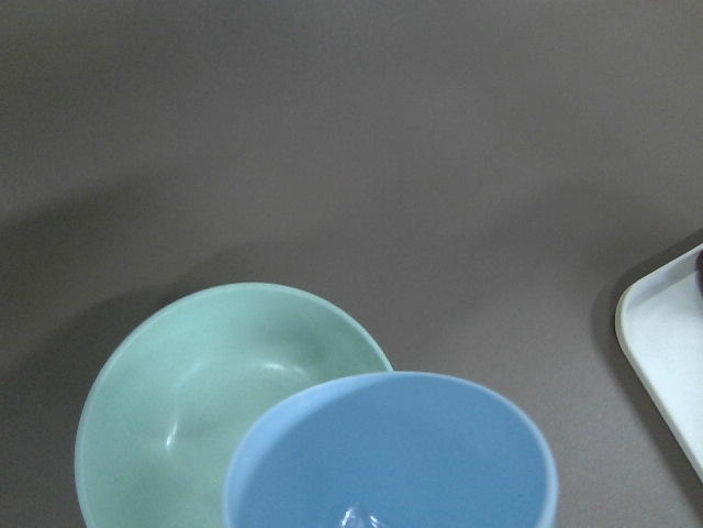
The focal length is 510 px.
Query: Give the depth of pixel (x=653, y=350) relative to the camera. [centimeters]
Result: approx. 32.6 centimeters
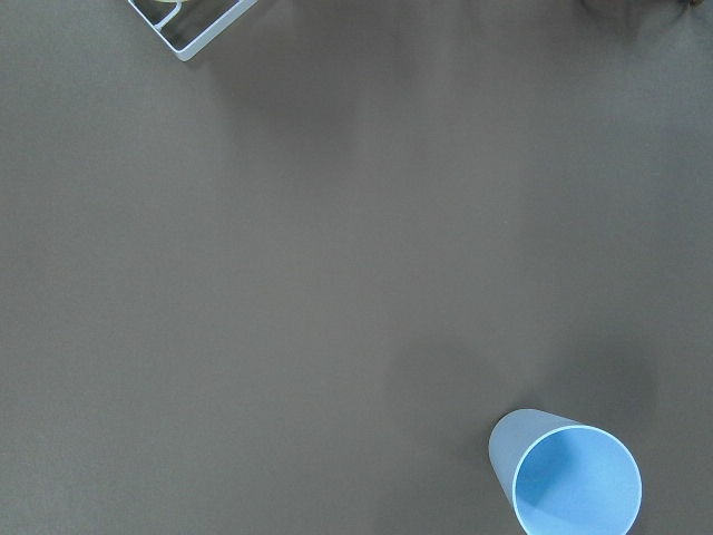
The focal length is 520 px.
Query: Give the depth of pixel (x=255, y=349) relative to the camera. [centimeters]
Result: approx. 37.4 centimeters
